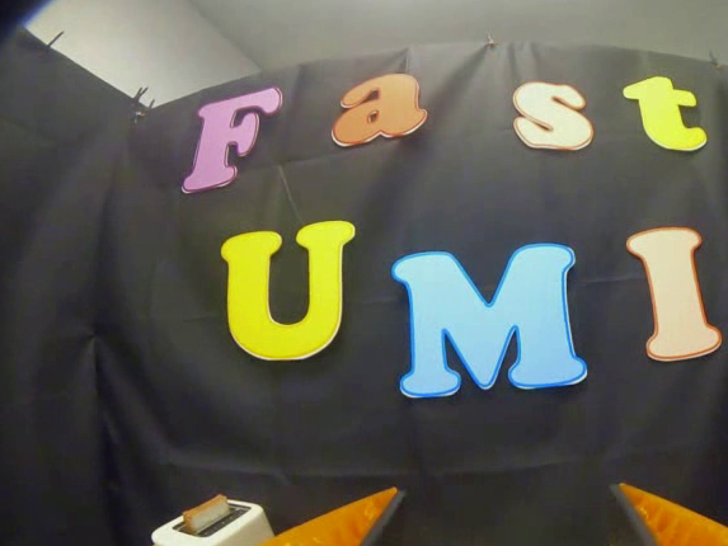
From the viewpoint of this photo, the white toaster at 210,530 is 49 centimetres away.
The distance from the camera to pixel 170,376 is 86 centimetres.
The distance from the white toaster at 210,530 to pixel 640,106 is 126 centimetres.
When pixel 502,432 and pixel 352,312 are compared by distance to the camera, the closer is pixel 502,432.
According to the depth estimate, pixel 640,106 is 74 centimetres from the camera.
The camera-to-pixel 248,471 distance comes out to 77 centimetres.
